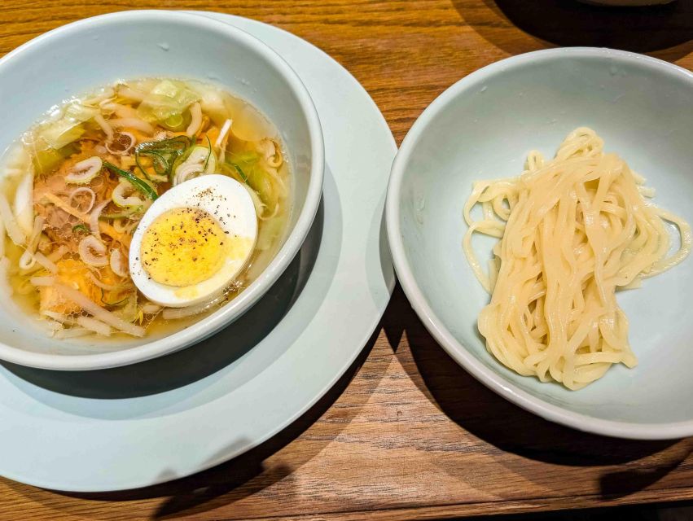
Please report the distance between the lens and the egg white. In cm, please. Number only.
26.3
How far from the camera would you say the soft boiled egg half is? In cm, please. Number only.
25.7
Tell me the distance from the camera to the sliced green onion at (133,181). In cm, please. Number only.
26.8
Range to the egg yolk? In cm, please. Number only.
25.7
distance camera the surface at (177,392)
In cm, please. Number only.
22.4
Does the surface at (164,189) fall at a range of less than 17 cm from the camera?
Nope.
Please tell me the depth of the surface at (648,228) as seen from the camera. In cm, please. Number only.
25.3
